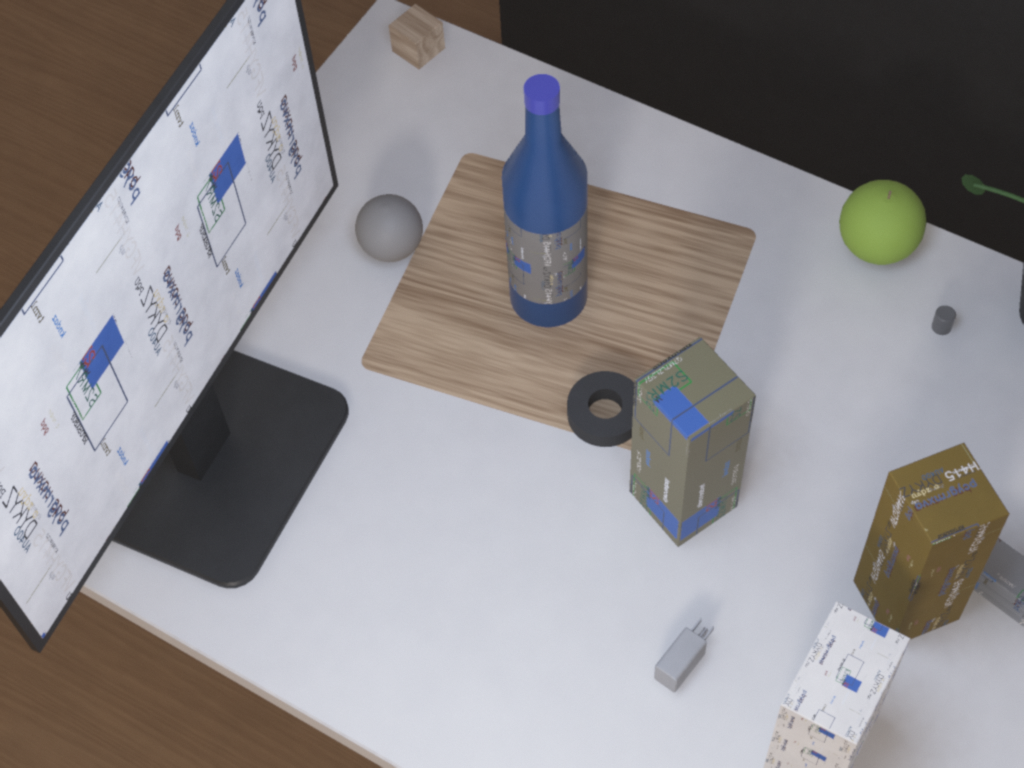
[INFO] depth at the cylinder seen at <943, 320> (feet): 5
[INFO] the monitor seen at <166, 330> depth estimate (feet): 4
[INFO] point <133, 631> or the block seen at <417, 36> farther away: point <133, 631>
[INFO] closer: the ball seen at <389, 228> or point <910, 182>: ball seen at <389, 228>
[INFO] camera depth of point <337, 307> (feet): 5
